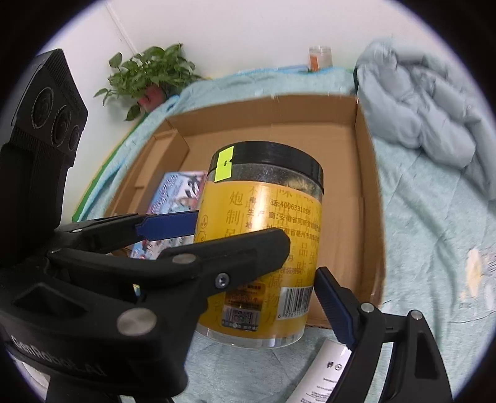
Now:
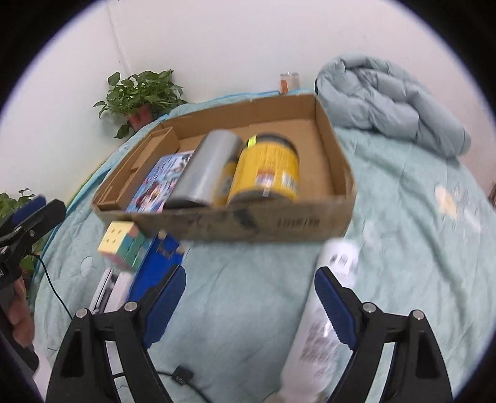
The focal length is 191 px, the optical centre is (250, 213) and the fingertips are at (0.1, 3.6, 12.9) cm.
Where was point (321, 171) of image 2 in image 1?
[353, 224]
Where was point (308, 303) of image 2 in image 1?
[302, 383]
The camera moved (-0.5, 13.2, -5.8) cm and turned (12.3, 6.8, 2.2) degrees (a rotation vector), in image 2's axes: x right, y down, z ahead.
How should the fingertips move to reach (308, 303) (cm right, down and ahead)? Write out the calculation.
In image 1: (302, 383)
Lens distortion: too large to triangulate
Depth ≈ 15.3 cm
Right of the camera ≈ 5.3 cm
Down from the camera ≈ 8.1 cm
Offset = (right, down, depth) - fingertips = (5.3, 8.1, 15.3) - (0.1, 3.6, 12.9) = (5.2, 4.5, 2.4) cm
If I closed now, would that point be between the fingertips? no
